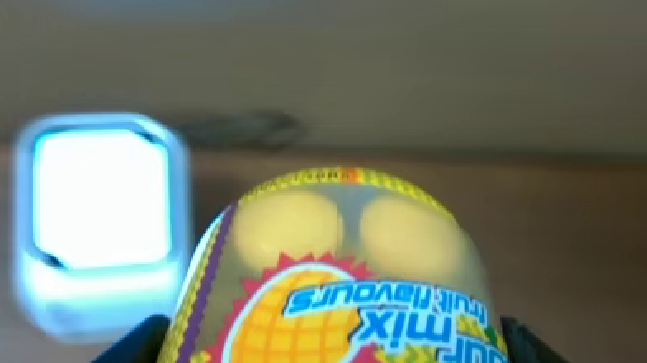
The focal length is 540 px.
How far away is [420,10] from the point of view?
1.102ft

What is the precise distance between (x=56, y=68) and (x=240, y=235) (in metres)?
0.335

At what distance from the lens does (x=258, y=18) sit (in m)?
0.336

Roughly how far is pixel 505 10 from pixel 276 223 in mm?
305

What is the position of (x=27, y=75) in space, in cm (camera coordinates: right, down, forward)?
(-20.7, -7.5, 37.1)

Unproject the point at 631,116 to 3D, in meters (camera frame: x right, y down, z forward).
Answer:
(0.267, -0.057, 0.455)

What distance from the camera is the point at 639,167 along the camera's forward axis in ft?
1.671

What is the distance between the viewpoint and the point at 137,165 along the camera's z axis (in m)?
0.334

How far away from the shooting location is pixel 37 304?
315mm

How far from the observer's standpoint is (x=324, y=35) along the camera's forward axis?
351 millimetres

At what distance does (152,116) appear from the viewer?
1.369 feet

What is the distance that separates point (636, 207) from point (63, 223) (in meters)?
0.470

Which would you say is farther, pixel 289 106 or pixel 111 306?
pixel 289 106

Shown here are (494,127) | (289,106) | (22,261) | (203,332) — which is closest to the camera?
(203,332)

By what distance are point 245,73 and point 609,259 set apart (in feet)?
1.114

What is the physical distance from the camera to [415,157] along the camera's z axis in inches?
18.59

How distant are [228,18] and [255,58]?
39mm

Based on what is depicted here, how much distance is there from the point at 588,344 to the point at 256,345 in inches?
16.34

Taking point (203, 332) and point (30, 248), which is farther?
point (30, 248)

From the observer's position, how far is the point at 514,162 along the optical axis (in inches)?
19.15

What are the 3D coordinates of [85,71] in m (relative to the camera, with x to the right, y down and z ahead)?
(-0.166, -0.077, 0.371)

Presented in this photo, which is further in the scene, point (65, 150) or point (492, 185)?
point (492, 185)

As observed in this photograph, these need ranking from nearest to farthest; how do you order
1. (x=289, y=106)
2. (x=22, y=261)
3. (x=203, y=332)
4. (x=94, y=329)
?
(x=203, y=332)
(x=22, y=261)
(x=94, y=329)
(x=289, y=106)
